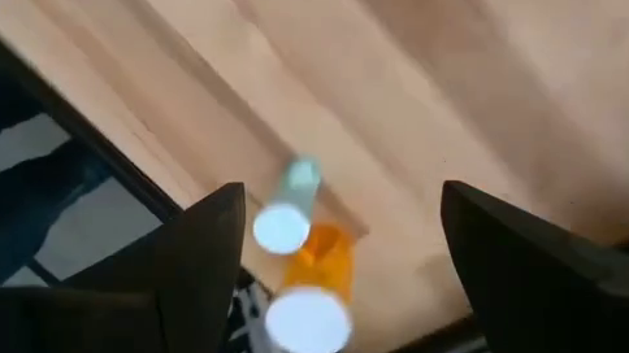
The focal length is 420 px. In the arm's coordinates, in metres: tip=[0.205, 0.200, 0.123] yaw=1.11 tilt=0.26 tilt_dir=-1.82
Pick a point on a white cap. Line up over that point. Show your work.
White cap: pixel (307, 314)
Spot straight below the gripper: (392, 64)
Error right in the picture ≈ -0.030 m
Error up in the picture ≈ -0.120 m
Picture right, in the arm's axes = (cos(yaw), sin(yaw)) = (cos(1.11), sin(1.11)) = (0.445, 0.896)
Picture up, in the arm's axes = (-sin(yaw), cos(yaw)) = (-0.896, 0.445)
Move = error right * picture right + error up * picture up = -0.030 * (0.445, 0.896) + (-0.120) * (-0.896, 0.445) = (0.094, -0.080) m
New position = tip + move = (0.205, 0.200) + (0.094, -0.080) = (0.299, 0.120) m
Length of the move = sqrt(0.094^2 + (-0.080)^2) = 0.123 m
Lined up to begin with (within 0.02 m)? 0.123 >= 0.02, so no
